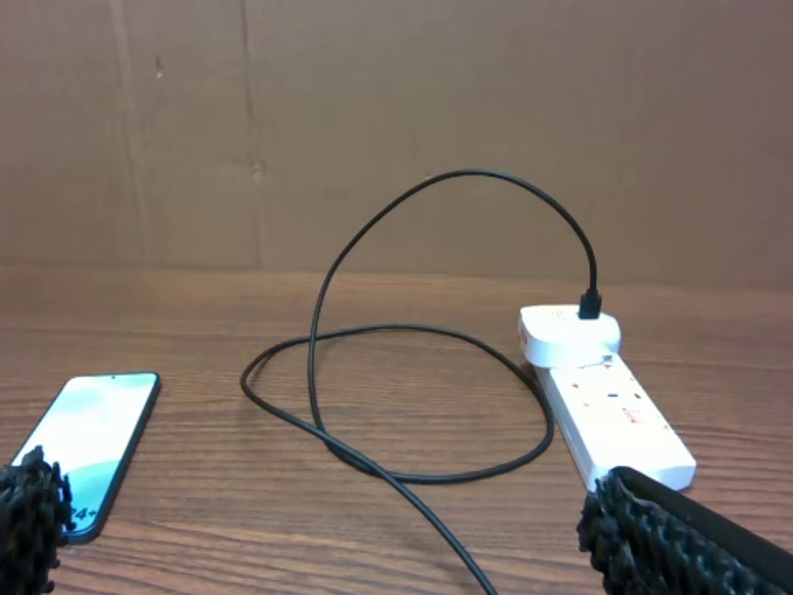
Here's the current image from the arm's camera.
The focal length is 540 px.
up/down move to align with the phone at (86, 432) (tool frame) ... Down by 171 mm.
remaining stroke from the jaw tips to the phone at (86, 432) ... 227 mm.
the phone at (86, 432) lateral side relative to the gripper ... Left.
